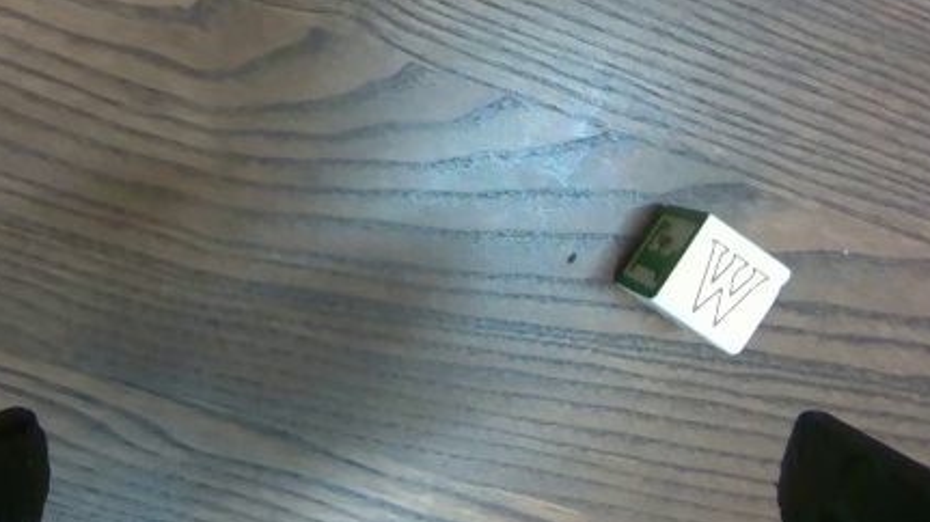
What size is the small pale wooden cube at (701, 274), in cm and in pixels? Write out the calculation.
Physical size: about 3.9 cm
Opposite edges: (646, 237), (764, 316)
Apparent size = sqrt((764 - 646)^2 + (316 - 237)^2) = 142 px
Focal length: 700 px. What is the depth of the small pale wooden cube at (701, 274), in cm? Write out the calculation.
Distance from the camera = focal length * physical size / apparent size = 700 * 3.9 / 142 = 19.2 cm
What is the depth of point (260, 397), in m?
0.216
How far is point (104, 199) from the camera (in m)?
0.208
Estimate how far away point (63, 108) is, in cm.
20.5
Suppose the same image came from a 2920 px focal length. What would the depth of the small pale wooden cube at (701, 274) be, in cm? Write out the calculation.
Distance from the camera = focal length * physical size / apparent size = 2920 * 3.9 / 142 = 80.2 cm
